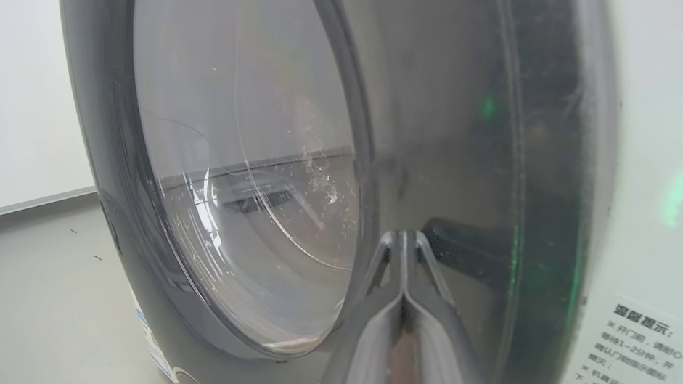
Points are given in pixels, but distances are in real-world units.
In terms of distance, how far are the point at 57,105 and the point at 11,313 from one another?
1.633 ft

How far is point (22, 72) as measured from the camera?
0.854 metres

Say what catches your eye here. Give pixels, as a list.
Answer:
- grey printed notice [629, 357]
- washing machine door [245, 166]

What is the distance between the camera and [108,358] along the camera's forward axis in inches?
23.83

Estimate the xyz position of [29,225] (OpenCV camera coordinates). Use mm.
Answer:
(-741, 81, 918)

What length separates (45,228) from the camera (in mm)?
909

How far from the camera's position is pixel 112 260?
0.827 meters

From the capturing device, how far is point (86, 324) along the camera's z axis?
663 millimetres

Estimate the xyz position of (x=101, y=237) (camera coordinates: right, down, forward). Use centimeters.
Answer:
(-56.2, 10.7, 90.0)

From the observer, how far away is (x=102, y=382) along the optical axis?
56.5 centimetres

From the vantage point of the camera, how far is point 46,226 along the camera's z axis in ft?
3.007

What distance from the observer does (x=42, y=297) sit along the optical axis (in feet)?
2.331
